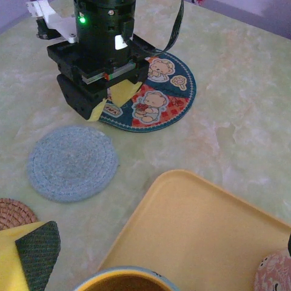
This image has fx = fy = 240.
The grey-blue woven coaster at (72,162) — how wide is it in reality? I need it in m. Leave out the unit.
=> 0.110
Given the tray at (201,224) and the counter at (267,133), return the one farther from the camera.
=> counter
